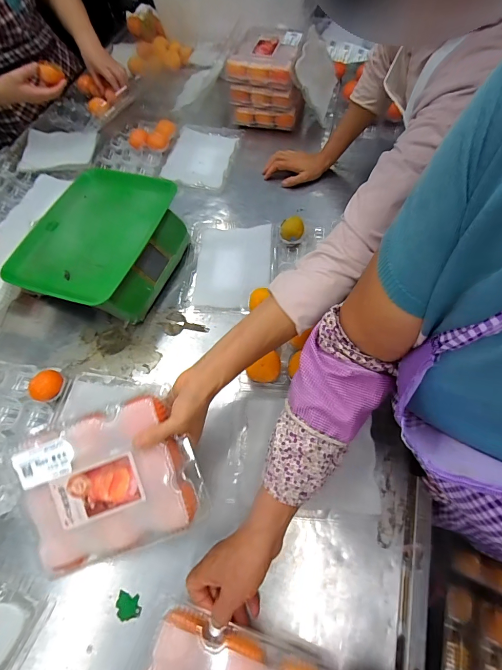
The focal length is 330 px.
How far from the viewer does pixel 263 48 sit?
78.3 centimetres

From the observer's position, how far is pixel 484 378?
218 mm

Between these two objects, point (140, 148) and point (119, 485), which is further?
point (140, 148)

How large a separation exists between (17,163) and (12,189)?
0.296ft

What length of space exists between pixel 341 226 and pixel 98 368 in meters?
0.47

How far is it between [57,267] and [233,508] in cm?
48.8

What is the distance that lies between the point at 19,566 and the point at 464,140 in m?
0.71

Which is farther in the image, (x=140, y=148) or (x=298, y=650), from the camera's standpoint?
(x=140, y=148)

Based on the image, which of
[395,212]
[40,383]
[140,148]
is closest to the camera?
[395,212]

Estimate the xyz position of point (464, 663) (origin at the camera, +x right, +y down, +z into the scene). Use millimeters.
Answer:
(328, 501, 544)

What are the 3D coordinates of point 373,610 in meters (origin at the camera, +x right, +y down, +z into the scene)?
(0.150, 0.334, 0.431)

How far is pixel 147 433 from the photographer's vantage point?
0.39 metres

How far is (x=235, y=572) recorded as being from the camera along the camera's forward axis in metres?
0.37

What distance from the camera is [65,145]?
0.95m

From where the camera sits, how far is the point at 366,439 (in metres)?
0.50

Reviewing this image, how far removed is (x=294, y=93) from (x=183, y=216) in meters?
0.43

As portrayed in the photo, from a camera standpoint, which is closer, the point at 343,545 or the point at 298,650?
the point at 298,650

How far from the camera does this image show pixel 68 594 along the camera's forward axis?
0.47m

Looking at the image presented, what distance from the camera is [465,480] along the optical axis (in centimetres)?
23.9

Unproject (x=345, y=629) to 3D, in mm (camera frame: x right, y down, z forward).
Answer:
(114, 353, 428)

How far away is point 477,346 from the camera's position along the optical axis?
0.21 m

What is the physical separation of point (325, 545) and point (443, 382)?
1.070 feet

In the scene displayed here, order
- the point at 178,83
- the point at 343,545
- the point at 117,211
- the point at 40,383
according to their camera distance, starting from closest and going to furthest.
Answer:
1. the point at 343,545
2. the point at 40,383
3. the point at 117,211
4. the point at 178,83
